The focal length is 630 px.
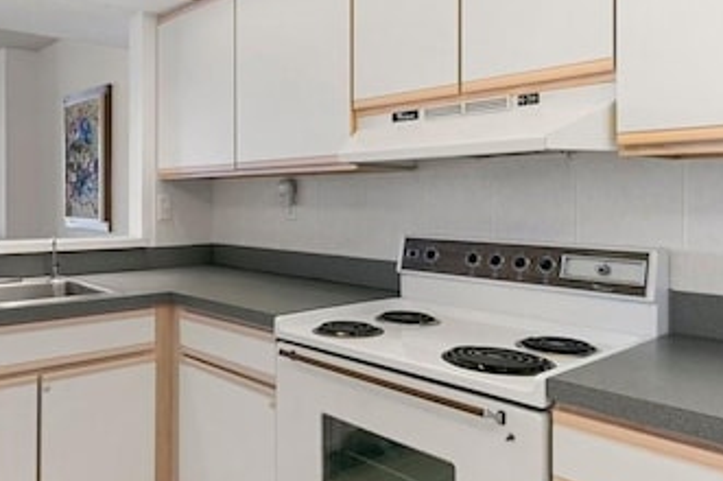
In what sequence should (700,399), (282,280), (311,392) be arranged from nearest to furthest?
(700,399)
(311,392)
(282,280)

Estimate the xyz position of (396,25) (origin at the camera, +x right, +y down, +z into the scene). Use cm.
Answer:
(9, -62, 181)

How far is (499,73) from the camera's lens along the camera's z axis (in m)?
1.62

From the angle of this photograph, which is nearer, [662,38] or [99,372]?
[662,38]

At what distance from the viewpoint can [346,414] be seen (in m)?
1.57

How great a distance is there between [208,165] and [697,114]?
1674 mm

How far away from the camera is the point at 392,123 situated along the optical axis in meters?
1.86

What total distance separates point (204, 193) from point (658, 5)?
2.06m

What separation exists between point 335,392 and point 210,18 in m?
1.59

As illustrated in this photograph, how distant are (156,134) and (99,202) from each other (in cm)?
148

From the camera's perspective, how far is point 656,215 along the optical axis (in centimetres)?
172

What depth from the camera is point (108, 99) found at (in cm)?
379

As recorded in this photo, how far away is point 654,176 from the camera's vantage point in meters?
1.72

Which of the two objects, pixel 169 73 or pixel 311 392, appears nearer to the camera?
pixel 311 392

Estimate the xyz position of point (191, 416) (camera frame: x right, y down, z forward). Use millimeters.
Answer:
(-587, 594, 2099)

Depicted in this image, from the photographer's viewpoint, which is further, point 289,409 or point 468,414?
point 289,409

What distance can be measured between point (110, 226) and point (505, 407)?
10.6 feet

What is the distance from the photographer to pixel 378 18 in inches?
72.8

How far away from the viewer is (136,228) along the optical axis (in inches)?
106

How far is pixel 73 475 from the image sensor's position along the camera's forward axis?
1.92 m

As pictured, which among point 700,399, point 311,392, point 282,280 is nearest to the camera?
point 700,399

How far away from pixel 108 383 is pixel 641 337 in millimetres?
1533

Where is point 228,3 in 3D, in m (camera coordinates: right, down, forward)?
(-0.52, -0.92, 2.31)
